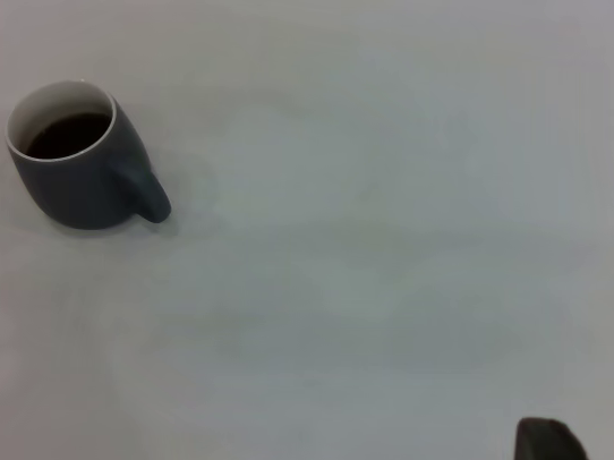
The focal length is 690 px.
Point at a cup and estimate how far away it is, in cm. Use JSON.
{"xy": [95, 172], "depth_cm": 51.1}
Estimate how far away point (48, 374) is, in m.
0.501
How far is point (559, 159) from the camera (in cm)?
60.5
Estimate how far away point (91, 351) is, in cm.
51.0
